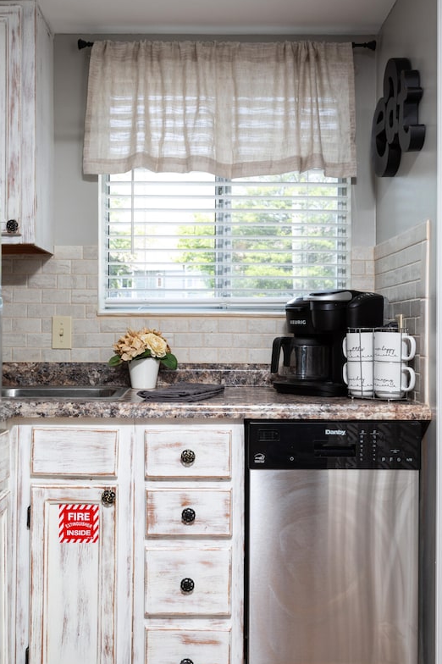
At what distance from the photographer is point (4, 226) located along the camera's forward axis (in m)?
2.18

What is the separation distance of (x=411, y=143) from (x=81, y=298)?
4.63ft

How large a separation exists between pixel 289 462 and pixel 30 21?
1.83 meters

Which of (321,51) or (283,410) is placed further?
(321,51)

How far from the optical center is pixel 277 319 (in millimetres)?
2525

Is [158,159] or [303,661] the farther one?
[158,159]

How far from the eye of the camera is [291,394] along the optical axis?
2.18m

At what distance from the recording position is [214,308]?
258 cm

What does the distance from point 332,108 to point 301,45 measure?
286 millimetres

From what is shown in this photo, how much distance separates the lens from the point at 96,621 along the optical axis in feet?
6.05

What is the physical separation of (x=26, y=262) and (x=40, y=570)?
49.6 inches

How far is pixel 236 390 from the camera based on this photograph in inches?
91.3

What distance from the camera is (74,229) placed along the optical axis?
253 cm

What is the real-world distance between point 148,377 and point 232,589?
0.82m

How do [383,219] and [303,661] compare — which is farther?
[383,219]

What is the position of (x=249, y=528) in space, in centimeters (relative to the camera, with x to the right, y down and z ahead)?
(9, 60, 184)

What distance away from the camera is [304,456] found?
1.83 meters

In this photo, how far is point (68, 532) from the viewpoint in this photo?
184 cm

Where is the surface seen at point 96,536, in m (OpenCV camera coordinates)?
(-0.39, 0.63, 1.84)

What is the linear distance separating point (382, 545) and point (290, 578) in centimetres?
29

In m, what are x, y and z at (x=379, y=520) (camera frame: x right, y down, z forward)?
(0.48, 0.57, 1.82)
